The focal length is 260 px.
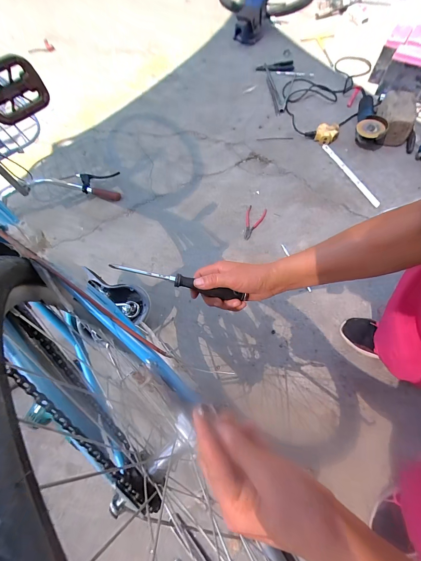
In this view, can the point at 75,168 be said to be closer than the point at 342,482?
No

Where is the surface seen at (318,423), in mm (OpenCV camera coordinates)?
(276, 366, 667)

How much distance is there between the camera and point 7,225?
27.7 cm

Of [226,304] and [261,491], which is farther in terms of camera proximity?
[226,304]

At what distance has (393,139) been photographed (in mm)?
1011

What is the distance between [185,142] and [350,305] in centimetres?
96.0

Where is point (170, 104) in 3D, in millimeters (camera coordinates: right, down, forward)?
(-184, -821, 1214)

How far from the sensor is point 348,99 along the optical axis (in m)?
1.16

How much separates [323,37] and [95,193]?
1.59 metres

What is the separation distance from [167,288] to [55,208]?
0.59 m

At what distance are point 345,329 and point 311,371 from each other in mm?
163

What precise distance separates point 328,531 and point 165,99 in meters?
1.50

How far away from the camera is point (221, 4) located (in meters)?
1.59

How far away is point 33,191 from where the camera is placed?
1.07m

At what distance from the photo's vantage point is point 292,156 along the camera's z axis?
1058 mm

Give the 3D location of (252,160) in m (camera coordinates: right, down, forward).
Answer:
(0.175, -0.496, 1.082)

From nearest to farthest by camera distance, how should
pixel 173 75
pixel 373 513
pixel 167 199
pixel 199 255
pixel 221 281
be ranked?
pixel 221 281, pixel 373 513, pixel 199 255, pixel 167 199, pixel 173 75

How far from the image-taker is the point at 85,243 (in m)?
0.96

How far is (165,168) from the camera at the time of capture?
1068 millimetres

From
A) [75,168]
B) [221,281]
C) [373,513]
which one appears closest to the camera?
[221,281]

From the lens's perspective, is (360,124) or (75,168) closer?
(360,124)

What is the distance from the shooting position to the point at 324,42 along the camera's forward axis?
1.49 meters

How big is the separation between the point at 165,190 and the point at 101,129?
1.611 ft
